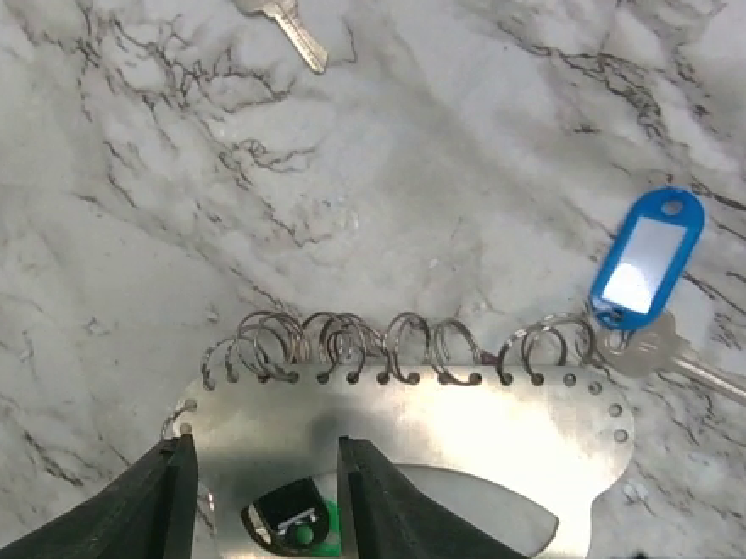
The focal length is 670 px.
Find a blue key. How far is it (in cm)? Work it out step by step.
Location: (655, 243)
Edges: (612, 328), (681, 190)
Span in pixels = √((681 - 612)² + (328 - 190)²) = 154 px
Real span ≈ 4.9 cm
Distance from the camera = focal length × real span / span in pixels = 670 × 4.9 / 154 = 21.3 cm
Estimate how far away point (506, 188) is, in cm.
22.6
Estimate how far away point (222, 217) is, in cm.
24.2
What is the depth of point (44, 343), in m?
0.25
